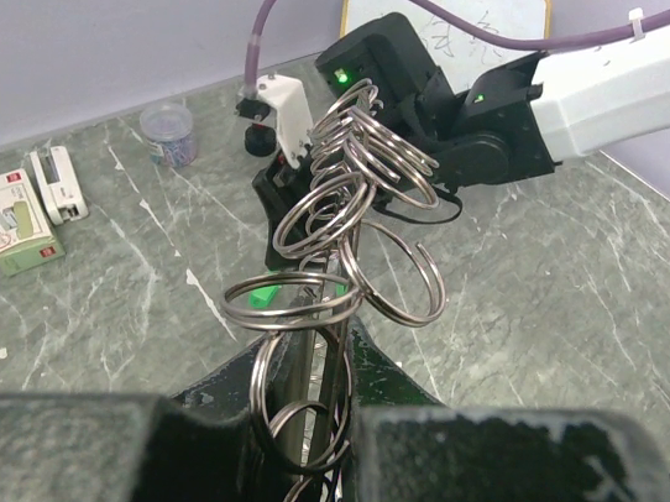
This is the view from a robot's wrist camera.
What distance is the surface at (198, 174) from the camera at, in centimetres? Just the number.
59.9
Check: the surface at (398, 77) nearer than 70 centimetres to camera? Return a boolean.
true
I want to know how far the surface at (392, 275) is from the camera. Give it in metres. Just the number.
0.534
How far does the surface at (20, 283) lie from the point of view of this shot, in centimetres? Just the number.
48.3
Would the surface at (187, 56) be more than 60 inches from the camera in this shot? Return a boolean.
false
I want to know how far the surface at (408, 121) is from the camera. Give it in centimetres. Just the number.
33.6
